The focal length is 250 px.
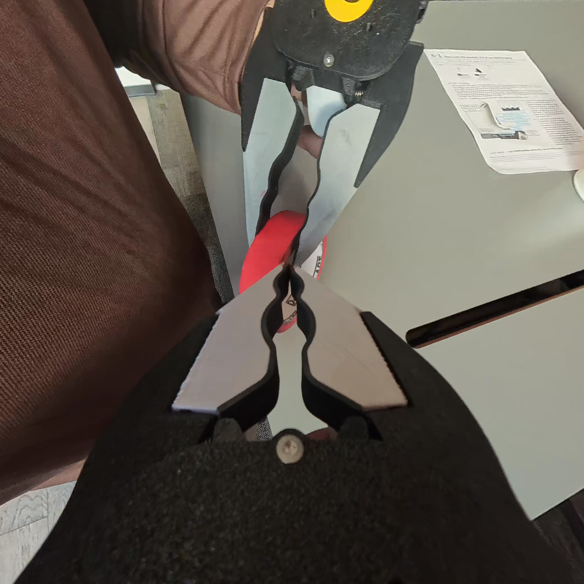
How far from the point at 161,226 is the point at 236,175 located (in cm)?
13.6

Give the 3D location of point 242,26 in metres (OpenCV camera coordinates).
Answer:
(-0.040, -0.215, 0.199)

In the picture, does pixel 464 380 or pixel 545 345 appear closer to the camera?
pixel 464 380

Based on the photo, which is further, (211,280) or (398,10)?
(211,280)

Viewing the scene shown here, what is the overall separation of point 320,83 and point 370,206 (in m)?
0.172

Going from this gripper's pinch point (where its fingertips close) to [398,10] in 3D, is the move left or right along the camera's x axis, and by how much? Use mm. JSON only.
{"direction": "right", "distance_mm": 52}

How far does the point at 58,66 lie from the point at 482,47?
0.658 meters

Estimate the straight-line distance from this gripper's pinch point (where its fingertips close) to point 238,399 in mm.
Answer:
99

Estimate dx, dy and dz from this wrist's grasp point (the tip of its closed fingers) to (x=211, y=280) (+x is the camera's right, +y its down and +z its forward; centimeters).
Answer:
(-9.1, 0.1, 12.5)

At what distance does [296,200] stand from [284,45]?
0.519 ft

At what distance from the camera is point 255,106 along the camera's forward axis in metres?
0.145

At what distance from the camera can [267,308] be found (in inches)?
3.89

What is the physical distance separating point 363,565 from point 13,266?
15.2 cm

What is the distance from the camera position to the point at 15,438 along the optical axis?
124mm

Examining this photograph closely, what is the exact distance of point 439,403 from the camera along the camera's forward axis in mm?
65

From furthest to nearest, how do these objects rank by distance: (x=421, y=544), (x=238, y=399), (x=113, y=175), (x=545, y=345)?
1. (x=545, y=345)
2. (x=113, y=175)
3. (x=238, y=399)
4. (x=421, y=544)

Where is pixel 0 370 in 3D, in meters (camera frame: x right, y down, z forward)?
(-0.125, 0.034, 0.105)

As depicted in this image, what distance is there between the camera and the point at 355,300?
0.255 meters

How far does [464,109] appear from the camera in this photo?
382 mm

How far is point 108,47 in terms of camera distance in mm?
238

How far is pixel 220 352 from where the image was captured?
79 mm

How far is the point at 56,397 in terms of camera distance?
13.3cm

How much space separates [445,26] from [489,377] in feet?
2.056

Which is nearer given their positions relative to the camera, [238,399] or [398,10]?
[238,399]

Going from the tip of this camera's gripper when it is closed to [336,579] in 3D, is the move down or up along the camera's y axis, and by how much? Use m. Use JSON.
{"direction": "down", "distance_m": 0.057}

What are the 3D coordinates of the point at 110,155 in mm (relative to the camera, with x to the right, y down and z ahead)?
(-111, -83, 150)

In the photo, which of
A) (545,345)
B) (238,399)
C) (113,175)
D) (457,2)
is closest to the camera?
(238,399)
